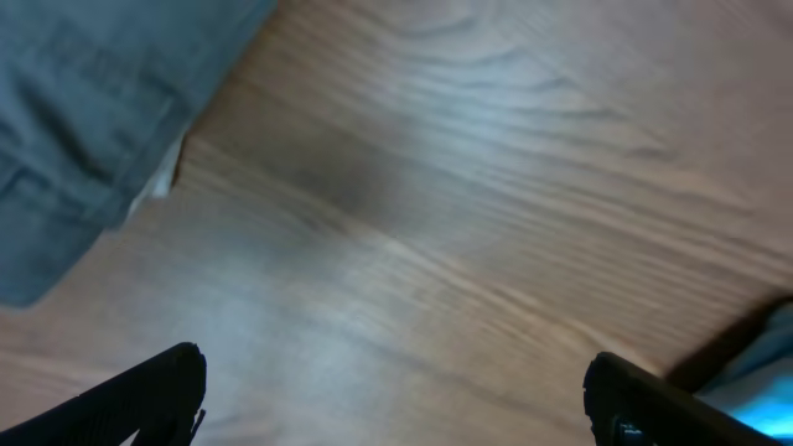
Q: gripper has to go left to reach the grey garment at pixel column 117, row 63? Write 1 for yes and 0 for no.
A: 1
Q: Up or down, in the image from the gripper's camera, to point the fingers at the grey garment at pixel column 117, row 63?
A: up
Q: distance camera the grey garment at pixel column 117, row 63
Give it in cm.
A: 13.2
